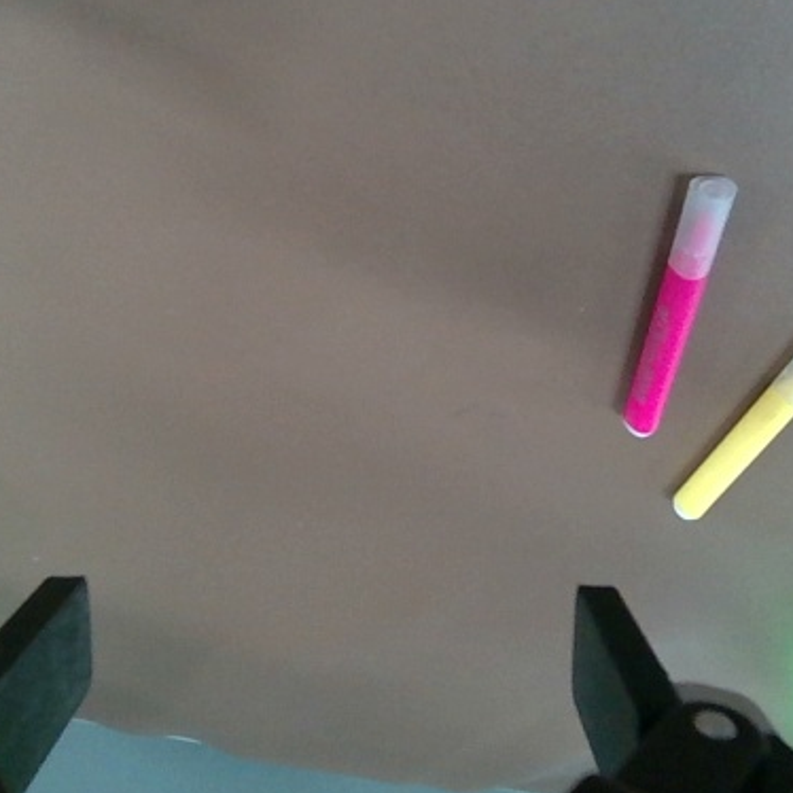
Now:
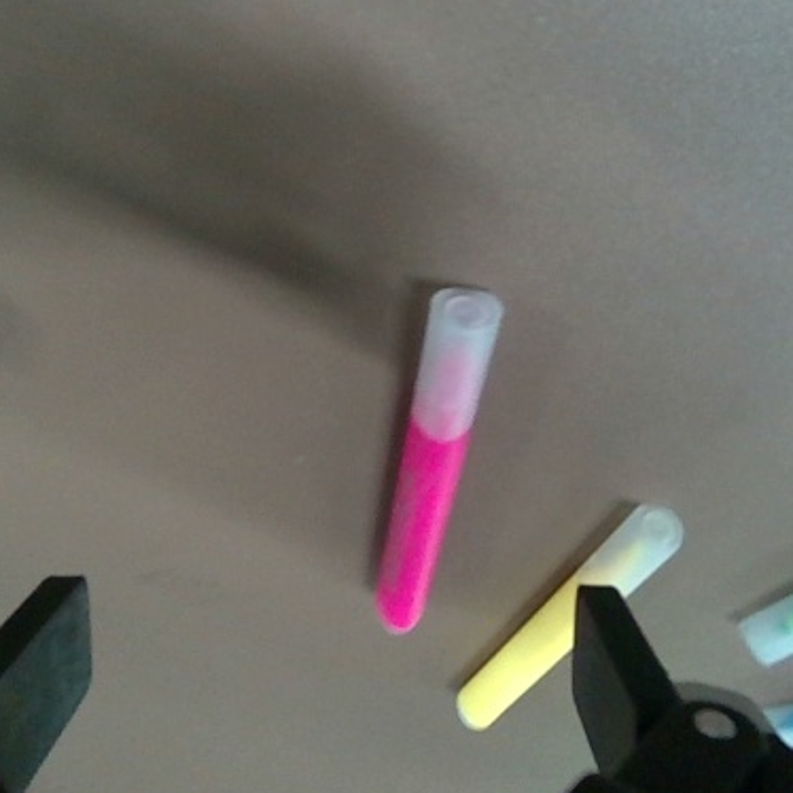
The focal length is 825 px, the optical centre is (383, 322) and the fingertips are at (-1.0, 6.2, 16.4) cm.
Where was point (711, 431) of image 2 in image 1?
out of view
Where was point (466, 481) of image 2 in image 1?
[697, 313]
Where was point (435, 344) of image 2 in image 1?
[689, 214]
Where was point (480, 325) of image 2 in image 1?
[721, 199]
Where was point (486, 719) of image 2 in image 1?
[697, 512]
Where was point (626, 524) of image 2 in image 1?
out of view
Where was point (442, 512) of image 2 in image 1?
[684, 334]
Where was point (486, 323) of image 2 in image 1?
[726, 197]
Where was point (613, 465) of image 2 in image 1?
out of view
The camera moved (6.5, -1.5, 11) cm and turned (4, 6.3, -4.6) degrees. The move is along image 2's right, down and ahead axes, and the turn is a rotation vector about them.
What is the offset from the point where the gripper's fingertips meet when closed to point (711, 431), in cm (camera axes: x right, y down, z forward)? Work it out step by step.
Match in image 1: out of view, so can't triangulate
Depth by eye ≈ 21.2 cm
Right of the camera = (x - centre x) · depth / focal length = (711 - 383) · 21.2 / 825 = 8.4 cm
Down from the camera = (y - centre y) · depth / focal length = (431 - 322) · 21.2 / 825 = 2.8 cm
Offset = (right, down, depth) - fingertips = (8.4, 2.8, 21.2) - (-1.0, 6.2, 16.4) = (9.4, -3.4, 4.8) cm
Would closing now pinch that exact spot? no
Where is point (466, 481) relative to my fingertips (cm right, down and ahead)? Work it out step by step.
Match in image 1: (697, 313)
Lens distortion: small
Corrected for the turn = (697, 313) rotated by (-4, -6.3, 4.6) degrees = (595, 391)
Shift in x = 595 - 466 = 129 px
Pixels from centre = 595 - 383 = 212 px
Depth = (focal length · move right - pixels from centre · move ahead) / shift = (825 · 6.5 - 212 · 11) / 129 = (5362.5 - 2332) / 129 = 3030.5 / 129 = 23.5 cm
Right of the camera = (x - centre x) · depth / focal length = (466 - 383) · 23.5 / 825 = 2.4 cm
Down from the camera = (y - centre y) · depth / focal length = (481 - 322) · 23.5 / 825 = 4.5 cm
Offset = (right, down, depth) - fingertips = (2.4, 4.5, 23.5) - (-1.0, 6.2, 16.4) = (3.4, -1.7, 7.1) cm
Would closing now pinch that exact spot? no
